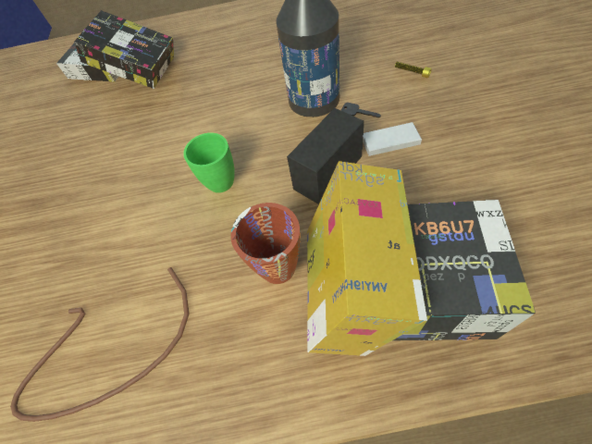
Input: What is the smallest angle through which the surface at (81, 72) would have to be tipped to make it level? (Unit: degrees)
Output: 90
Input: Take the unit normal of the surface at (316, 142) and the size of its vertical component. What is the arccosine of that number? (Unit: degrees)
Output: 0
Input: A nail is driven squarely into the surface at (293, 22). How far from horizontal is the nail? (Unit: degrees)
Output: 33
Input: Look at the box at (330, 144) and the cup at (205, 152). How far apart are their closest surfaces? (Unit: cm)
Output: 6.2
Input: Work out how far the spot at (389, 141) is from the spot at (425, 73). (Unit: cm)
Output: 12.6
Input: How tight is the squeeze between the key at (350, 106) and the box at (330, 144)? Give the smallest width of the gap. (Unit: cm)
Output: 4.9
